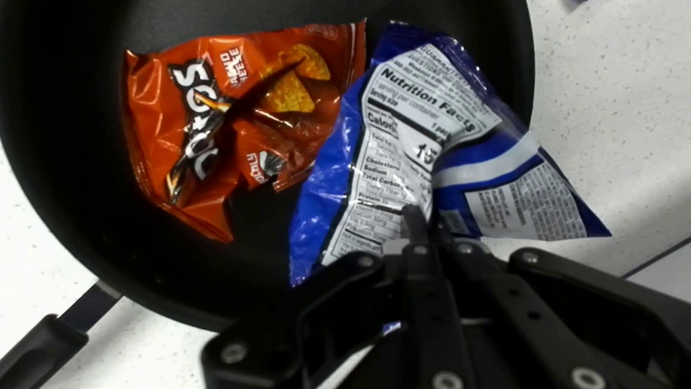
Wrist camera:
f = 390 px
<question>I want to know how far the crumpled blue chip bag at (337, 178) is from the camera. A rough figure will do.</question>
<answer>About 16 centimeters</answer>
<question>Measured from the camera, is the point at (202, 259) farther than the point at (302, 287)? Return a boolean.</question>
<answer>True</answer>
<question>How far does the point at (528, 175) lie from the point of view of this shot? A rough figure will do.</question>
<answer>About 16 centimeters</answer>
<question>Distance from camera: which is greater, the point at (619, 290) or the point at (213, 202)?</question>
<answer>The point at (213, 202)</answer>
